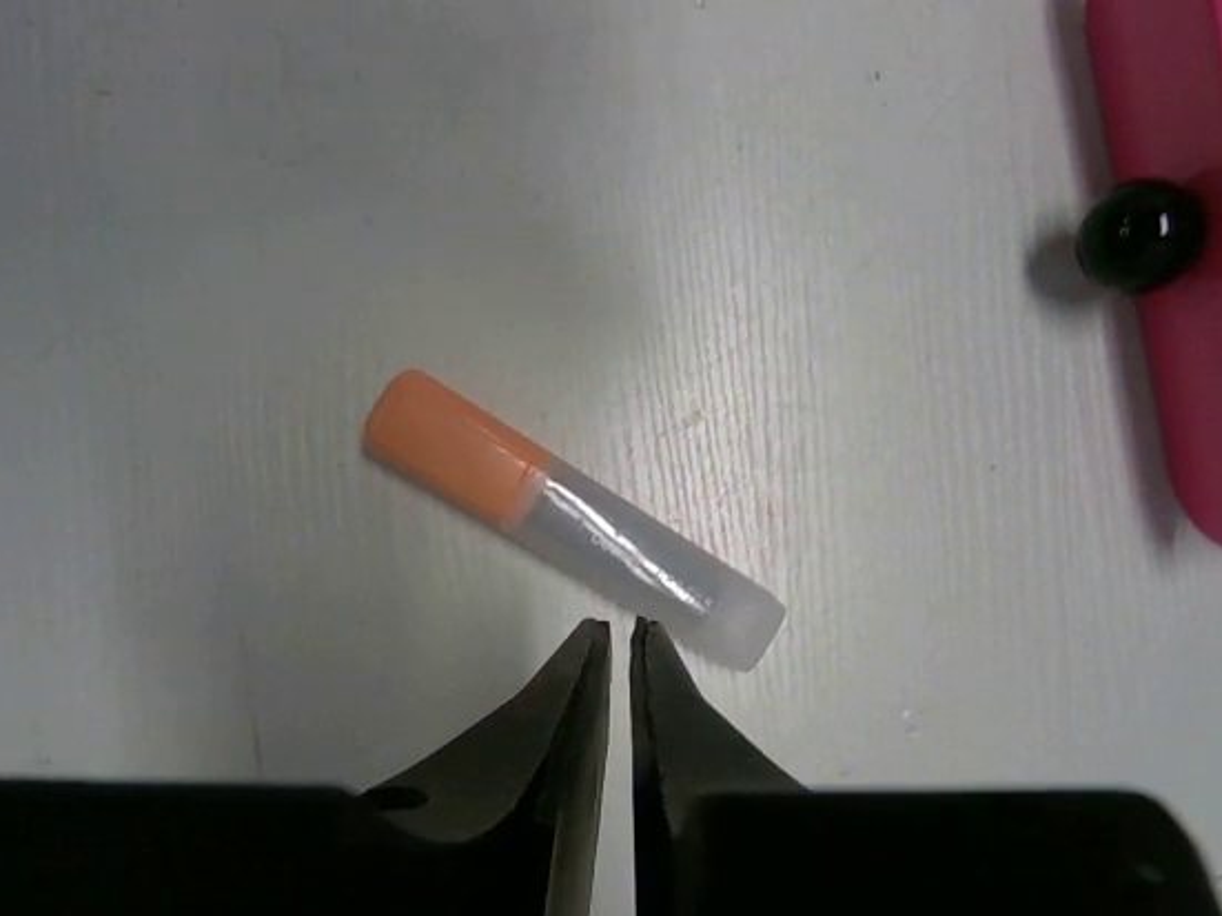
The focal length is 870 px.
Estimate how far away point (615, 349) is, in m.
0.24
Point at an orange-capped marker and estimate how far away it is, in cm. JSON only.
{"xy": [575, 520], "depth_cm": 22.2}
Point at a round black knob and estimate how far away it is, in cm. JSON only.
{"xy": [1141, 231], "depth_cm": 22.4}
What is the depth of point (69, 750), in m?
0.22
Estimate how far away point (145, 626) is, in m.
0.22
